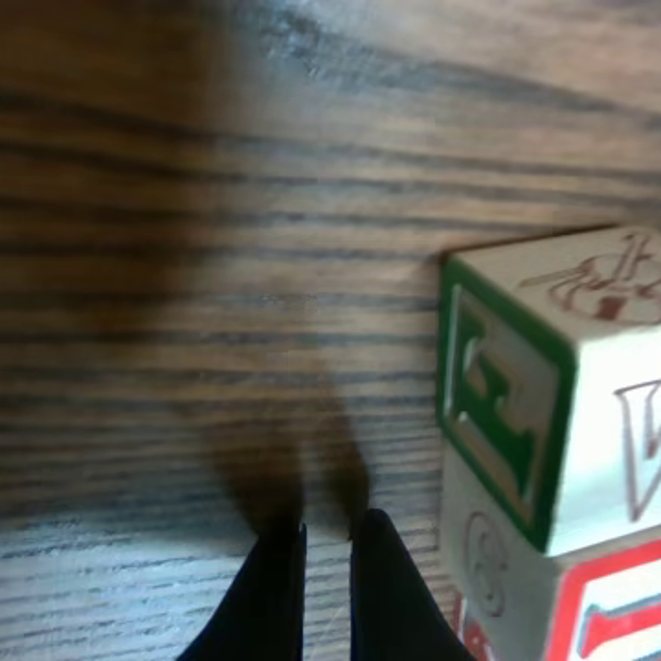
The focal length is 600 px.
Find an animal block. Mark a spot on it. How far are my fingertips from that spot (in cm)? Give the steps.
Where the fingertips would meet: at (315, 542), depth: about 9.5 cm
Animal block: at (621, 338), depth: about 5.9 cm
Forward = object depth - fingertip depth = 5.9 - 9.5 = -3.6 cm
Right of the fingertips: about 3.1 cm
Down from the fingertips: about -3.3 cm
Distance = sqrt(forward^2 + right^2 + down^2) = sqrt((-3.6)^2 + 3.1^2 + (-3.3)^2) = 5.8 cm
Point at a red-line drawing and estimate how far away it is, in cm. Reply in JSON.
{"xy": [604, 291], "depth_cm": 6.8}
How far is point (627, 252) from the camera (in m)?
0.078
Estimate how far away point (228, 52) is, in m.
0.064
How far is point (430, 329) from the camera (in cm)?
8.7
